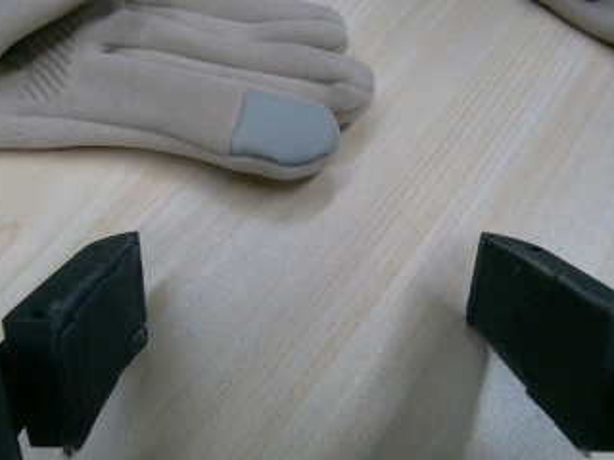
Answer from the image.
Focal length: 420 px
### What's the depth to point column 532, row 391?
3.2 inches

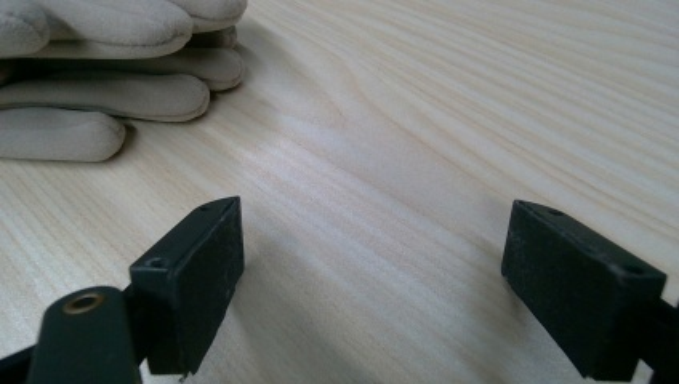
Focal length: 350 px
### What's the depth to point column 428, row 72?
5.7 inches

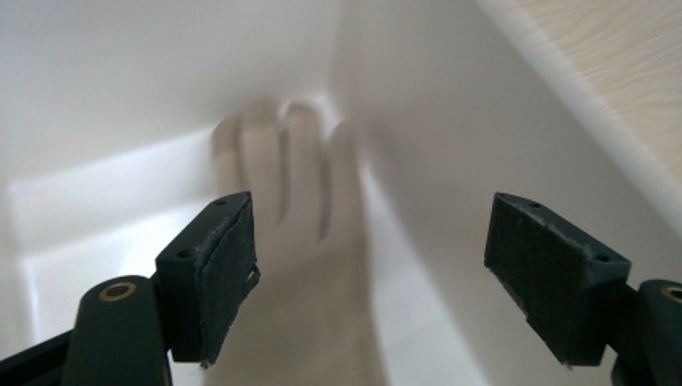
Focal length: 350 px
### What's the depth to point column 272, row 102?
9.9 inches

